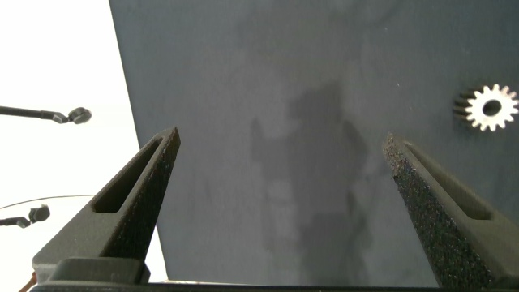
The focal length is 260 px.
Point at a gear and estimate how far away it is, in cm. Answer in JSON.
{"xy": [485, 109], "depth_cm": 25.6}
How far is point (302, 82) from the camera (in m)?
0.30
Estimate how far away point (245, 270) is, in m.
0.37
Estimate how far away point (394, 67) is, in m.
0.28
